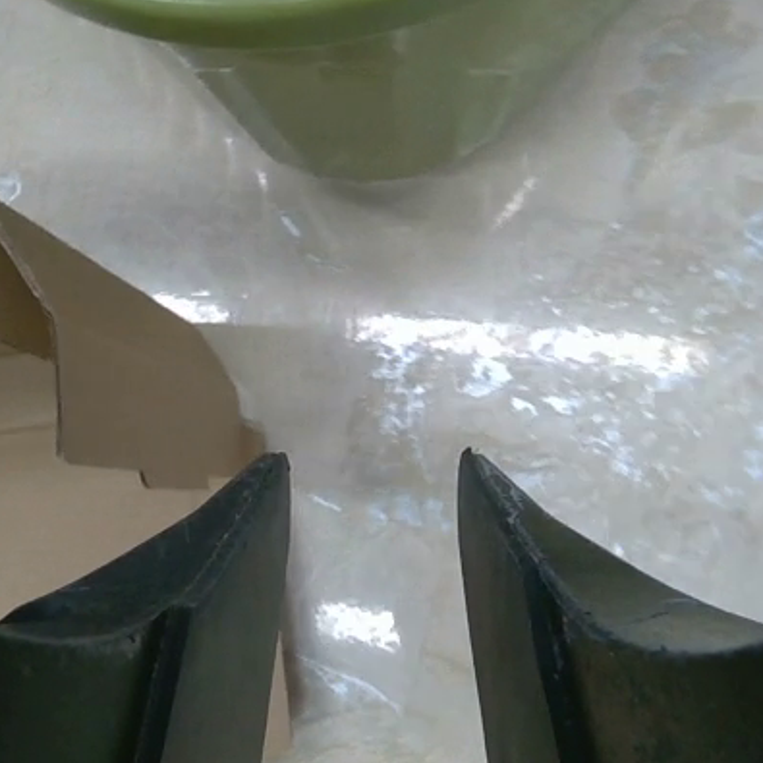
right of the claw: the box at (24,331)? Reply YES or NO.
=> NO
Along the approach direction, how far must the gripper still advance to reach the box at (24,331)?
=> Approx. 28 millimetres
